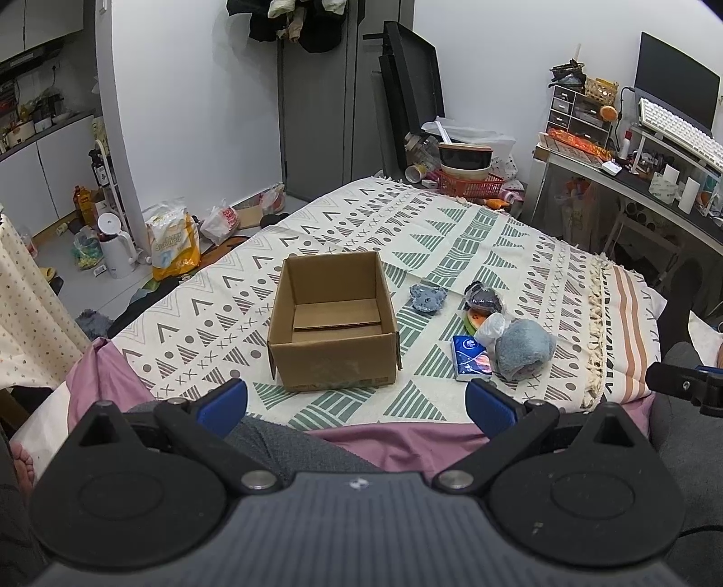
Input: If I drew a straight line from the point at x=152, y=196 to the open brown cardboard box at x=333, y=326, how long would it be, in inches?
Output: 47.0 inches.
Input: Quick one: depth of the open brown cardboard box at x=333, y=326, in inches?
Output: 20.3 inches.
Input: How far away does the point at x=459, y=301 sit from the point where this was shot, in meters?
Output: 0.557 meters.
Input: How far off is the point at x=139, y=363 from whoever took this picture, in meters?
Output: 0.445 meters.
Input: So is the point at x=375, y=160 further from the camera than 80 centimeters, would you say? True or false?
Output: True.
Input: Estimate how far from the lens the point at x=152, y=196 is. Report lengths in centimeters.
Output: 120.2 centimeters.
